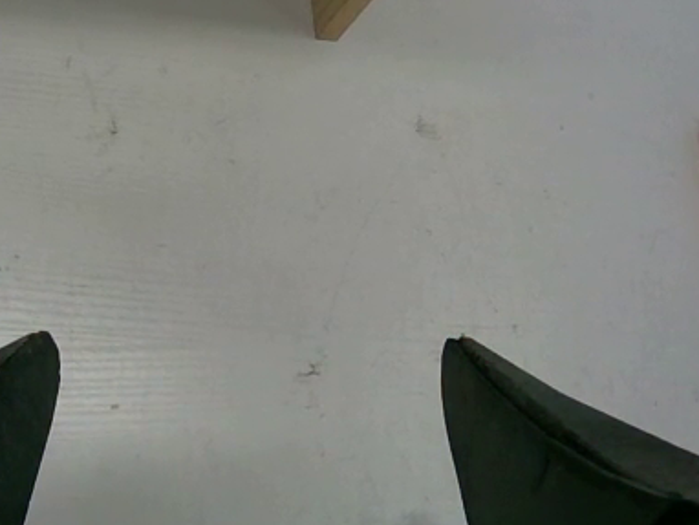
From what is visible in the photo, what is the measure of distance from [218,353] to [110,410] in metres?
0.062

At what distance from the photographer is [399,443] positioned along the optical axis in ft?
1.340

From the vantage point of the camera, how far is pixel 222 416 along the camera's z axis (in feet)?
1.212

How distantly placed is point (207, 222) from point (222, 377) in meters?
0.084

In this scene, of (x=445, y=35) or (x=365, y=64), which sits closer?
(x=365, y=64)

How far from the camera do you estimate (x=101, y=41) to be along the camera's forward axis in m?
0.384

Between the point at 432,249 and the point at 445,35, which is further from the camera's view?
the point at 445,35

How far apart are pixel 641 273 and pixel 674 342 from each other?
52mm

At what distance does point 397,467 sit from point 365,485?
0.89 inches

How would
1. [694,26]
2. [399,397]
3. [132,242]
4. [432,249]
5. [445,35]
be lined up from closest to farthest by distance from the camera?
1. [132,242]
2. [399,397]
3. [432,249]
4. [445,35]
5. [694,26]

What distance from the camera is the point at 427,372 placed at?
16.73 inches

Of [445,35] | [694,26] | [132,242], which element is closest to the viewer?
[132,242]

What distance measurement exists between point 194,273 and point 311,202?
8.2 centimetres

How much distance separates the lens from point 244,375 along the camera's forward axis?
14.93 inches

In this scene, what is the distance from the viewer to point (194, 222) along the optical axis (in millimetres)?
385

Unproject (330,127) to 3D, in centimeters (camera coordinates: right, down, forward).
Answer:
(-1.2, -8.1, 43.3)

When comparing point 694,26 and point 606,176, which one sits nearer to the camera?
point 606,176

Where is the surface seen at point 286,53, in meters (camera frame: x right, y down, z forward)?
(-0.038, -0.125, 0.431)

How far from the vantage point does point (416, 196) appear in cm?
44.7

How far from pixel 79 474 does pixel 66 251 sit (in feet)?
0.363

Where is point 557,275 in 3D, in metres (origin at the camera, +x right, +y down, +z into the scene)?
(0.133, 0.008, 0.479)

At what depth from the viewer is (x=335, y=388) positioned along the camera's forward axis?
1.309ft

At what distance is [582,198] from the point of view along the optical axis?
1.647ft
